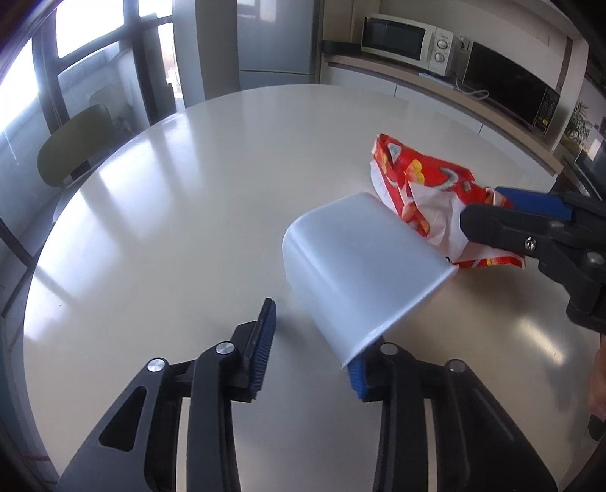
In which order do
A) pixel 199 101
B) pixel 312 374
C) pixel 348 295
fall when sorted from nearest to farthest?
pixel 348 295 < pixel 312 374 < pixel 199 101

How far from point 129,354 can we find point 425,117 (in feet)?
1.696

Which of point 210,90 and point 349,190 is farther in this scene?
point 210,90

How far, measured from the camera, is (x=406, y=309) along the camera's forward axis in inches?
2.68

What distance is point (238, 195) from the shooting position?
183 mm

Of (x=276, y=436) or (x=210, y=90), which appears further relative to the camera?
(x=210, y=90)

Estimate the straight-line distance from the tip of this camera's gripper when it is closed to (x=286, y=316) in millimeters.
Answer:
12

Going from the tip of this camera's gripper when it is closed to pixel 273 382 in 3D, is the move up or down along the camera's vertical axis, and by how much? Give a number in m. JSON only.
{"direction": "down", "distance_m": 0.032}

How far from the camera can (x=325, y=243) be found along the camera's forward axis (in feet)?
0.298

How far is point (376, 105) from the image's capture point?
34.9cm

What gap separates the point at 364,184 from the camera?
19.7 cm

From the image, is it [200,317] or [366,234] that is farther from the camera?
[200,317]

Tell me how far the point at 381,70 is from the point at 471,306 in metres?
1.027

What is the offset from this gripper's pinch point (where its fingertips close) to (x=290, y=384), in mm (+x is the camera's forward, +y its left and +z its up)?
(-28, 8, -33)

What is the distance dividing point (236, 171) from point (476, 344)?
0.790 feet

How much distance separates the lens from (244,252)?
0.491 feet

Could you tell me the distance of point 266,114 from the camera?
29.4cm

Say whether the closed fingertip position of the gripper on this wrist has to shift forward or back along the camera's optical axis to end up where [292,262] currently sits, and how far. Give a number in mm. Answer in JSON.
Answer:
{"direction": "back", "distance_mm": 29}

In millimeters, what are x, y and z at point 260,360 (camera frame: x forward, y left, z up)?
(77, 17, -40)

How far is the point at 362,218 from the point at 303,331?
0.219 ft

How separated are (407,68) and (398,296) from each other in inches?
45.64

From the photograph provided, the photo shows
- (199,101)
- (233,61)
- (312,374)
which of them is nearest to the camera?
(312,374)

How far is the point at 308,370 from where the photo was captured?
107 millimetres

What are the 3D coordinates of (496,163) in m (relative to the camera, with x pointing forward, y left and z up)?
(0.268, -0.314, 0.144)

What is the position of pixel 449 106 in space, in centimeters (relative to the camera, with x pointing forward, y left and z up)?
(65.6, -56.3, 56.5)

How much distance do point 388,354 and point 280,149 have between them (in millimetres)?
221

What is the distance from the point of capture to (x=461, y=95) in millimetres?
585
